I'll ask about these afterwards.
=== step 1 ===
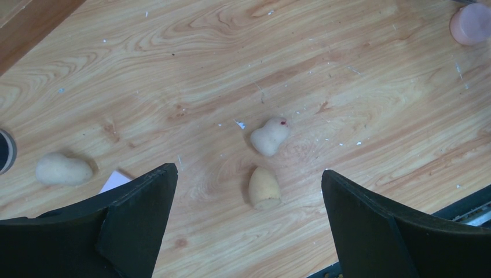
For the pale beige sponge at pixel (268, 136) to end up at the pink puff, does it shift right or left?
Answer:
right
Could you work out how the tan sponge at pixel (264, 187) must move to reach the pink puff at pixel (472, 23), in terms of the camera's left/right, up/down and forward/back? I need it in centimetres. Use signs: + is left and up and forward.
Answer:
[-29.5, 22.1, 5.0]
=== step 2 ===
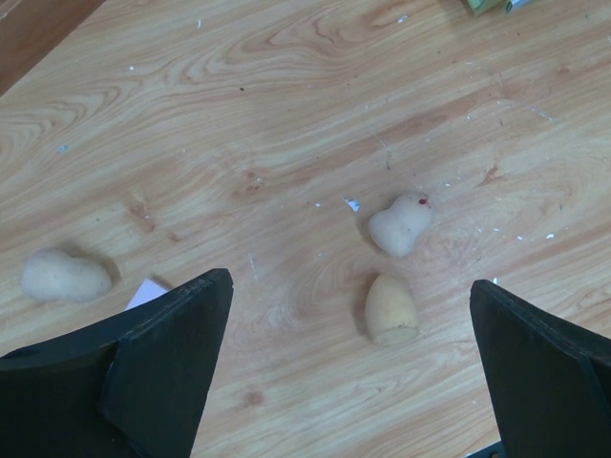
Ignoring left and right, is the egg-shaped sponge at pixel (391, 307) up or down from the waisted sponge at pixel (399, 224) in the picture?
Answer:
down
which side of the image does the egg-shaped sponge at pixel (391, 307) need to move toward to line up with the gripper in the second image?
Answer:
left
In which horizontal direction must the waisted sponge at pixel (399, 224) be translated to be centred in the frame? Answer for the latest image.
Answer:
left
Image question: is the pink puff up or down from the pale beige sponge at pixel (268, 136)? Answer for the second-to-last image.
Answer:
up
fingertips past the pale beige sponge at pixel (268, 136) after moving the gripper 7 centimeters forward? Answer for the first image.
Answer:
Nope.
